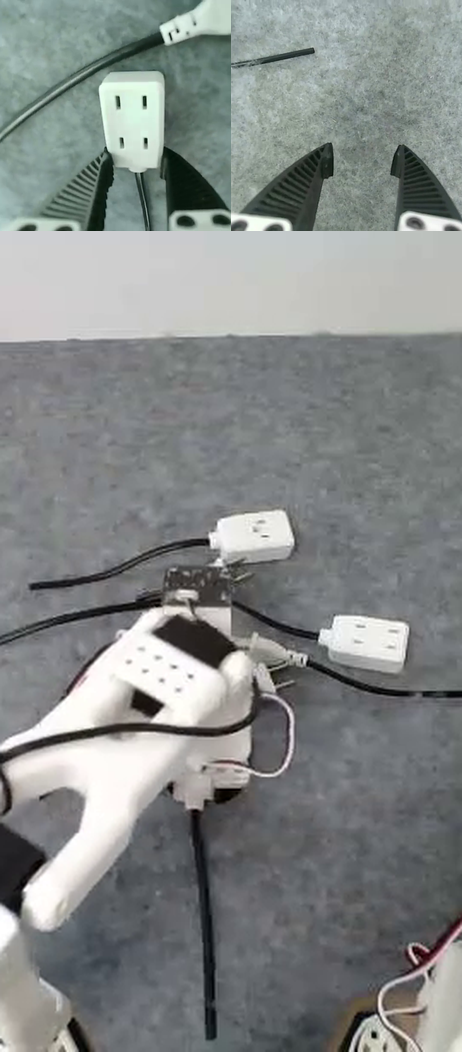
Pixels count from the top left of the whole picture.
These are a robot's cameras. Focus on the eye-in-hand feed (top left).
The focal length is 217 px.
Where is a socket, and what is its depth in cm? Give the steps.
Position in the image: (131, 120)
Edges: (103, 122), (164, 121)
Apparent span = √((164 - 103)² + (122 - 121)²) = 61 px
Physical span ≈ 3.0 cm
Depth = focal length × physical span / apparent span = 217 × 3.0 / 61 = 10.7 cm
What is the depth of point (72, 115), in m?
0.126
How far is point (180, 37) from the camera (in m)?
0.093
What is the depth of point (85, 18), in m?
0.097
